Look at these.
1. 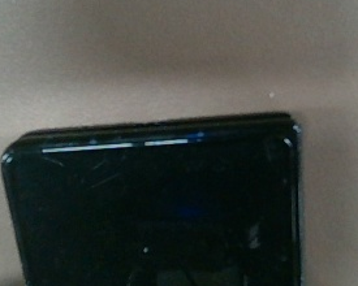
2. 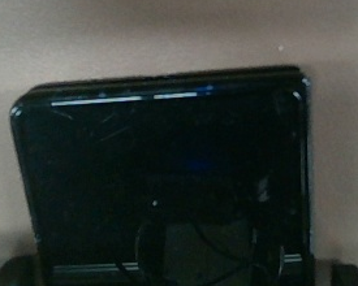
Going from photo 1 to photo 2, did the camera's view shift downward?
yes
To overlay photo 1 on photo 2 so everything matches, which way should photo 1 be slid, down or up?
up
